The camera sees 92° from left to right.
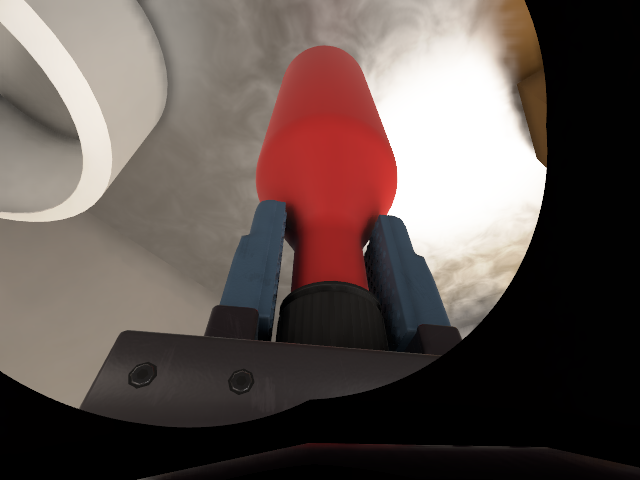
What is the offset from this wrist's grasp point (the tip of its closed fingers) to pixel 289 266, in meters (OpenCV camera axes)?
(-0.070, 0.058, 0.555)

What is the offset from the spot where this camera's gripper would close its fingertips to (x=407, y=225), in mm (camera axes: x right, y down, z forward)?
(169, -30, 473)

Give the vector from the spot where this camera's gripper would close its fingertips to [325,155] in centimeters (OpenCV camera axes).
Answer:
(0.0, -3.4, -1.1)

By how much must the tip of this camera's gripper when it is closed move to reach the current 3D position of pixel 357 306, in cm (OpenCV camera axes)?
(0.8, 1.6, -4.9)

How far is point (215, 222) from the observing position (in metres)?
0.60

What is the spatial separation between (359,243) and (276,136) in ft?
0.20

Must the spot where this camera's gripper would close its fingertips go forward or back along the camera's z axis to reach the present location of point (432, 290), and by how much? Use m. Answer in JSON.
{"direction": "back", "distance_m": 0.038}

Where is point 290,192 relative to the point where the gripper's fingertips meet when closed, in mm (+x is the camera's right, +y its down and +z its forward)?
(-14, -20, -10)

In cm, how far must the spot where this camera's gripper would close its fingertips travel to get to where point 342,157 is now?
3.6

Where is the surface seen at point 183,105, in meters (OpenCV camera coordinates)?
(-0.199, -0.196, 0.450)

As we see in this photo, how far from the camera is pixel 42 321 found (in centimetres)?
55.3

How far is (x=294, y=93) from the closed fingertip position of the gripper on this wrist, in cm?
8.5

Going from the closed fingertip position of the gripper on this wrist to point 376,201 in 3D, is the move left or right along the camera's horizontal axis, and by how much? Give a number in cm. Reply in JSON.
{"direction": "right", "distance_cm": 2.1}

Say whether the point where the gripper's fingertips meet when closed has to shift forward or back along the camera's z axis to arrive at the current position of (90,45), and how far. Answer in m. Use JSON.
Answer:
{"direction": "forward", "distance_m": 0.142}

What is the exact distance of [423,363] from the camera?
67mm

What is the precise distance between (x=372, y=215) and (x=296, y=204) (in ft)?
0.10

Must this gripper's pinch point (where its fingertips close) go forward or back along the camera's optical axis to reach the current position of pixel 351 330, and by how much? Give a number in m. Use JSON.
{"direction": "back", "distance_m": 0.055}

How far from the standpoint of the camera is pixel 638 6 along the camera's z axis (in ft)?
0.05

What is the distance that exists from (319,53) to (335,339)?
0.677ft

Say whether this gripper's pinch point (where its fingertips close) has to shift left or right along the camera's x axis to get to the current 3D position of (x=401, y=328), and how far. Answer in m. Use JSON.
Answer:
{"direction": "right", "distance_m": 0.021}
